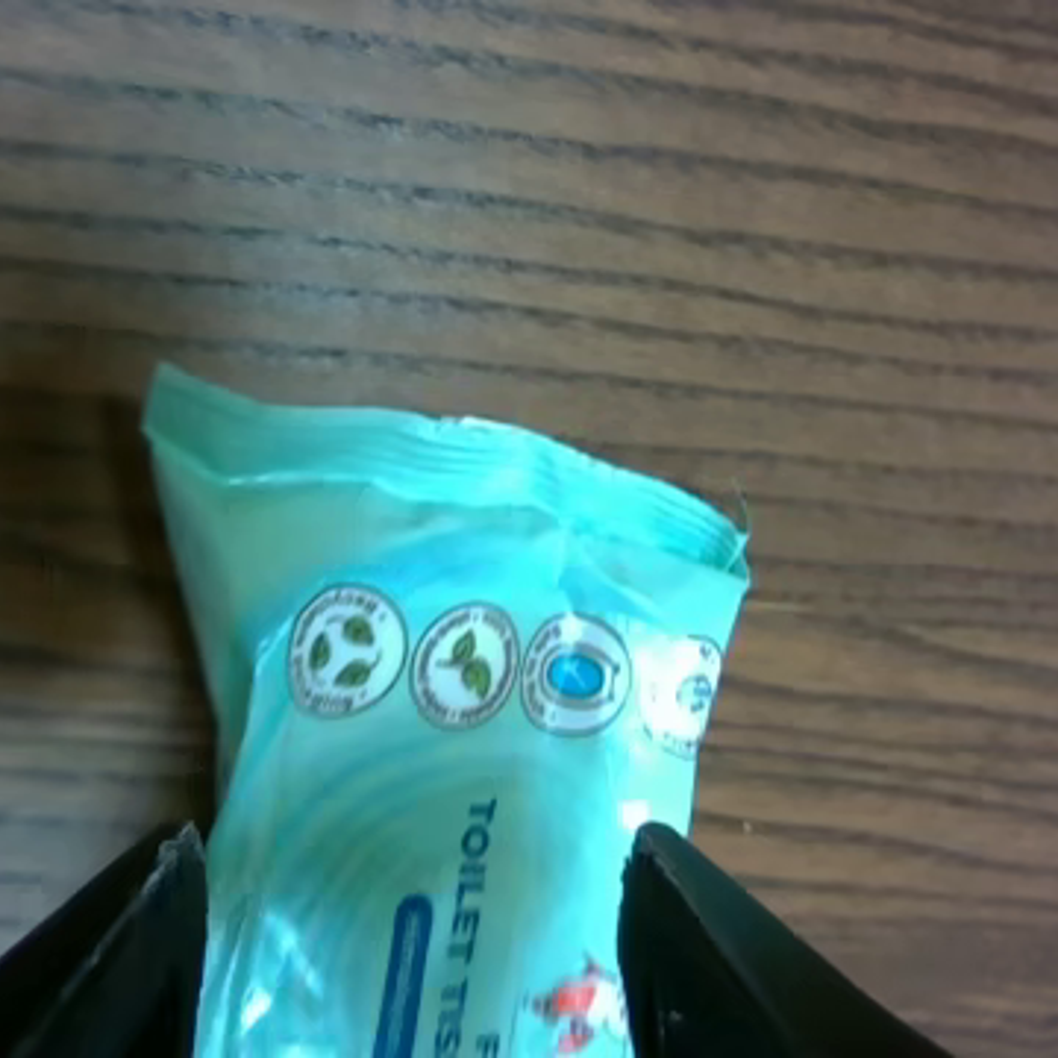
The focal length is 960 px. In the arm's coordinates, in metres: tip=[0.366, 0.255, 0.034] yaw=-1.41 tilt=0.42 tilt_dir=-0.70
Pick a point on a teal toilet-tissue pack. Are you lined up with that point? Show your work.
Teal toilet-tissue pack: at (462, 768)
Where the gripper would land: (376, 828)
Gap right in the image: about 0.011 m
Gap up in the image: about 0.005 m
Image right, in the arm's axes = (cos(yaw), sin(yaw)) = (cos(-1.41), sin(-1.41)) = (0.160, -0.987)
Image up, in the arm's axes = (-sin(yaw), cos(yaw)) = (0.987, 0.160)
Move = gap right * image right + gap up * image up = 0.011 * (0.160, -0.987) + 0.005 * (0.987, 0.160) = (0.007, -0.010) m
Target = tip + move = (0.366, 0.255) + (0.007, -0.010) = (0.373, 0.245) m
Distance to move = sqrt(0.007^2 + (-0.010)^2) = 0.012 m
Lined up (within 0.02 m)? 0.012 < 0.02, so yes
